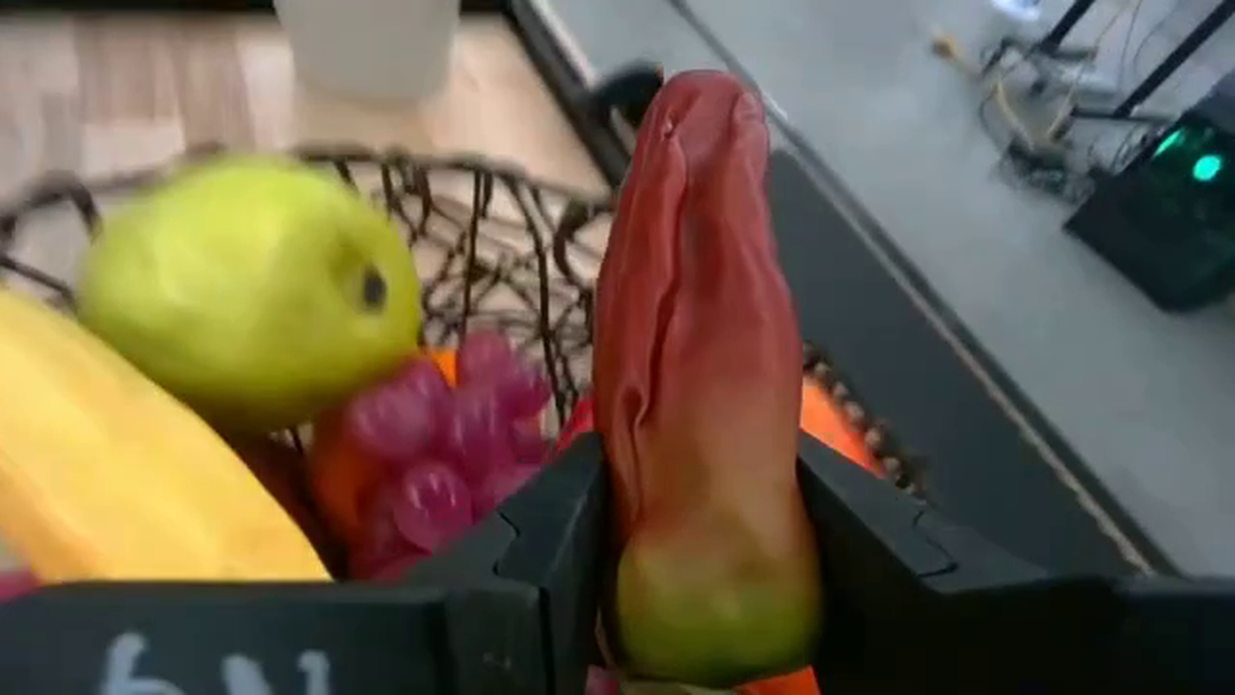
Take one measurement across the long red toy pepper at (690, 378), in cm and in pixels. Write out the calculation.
Physical span ≈ 3.0 cm
Opposite edges: (595, 386), (801, 370)
Span in pixels = √((801 - 595)² + (386 - 370)²) = 207 px
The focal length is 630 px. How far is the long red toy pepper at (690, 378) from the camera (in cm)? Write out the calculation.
Distance from the camera = focal length · physical span / span in pixels = 630 · 3.0 / 207 = 9.1 cm
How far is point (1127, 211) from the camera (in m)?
2.415
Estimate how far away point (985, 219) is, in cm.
242.3
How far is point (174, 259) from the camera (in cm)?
14.5
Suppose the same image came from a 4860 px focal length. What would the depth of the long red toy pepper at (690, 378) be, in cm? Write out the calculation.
Distance from the camera = focal length · physical span / span in pixels = 4860 · 3.0 / 207 = 70.4 cm
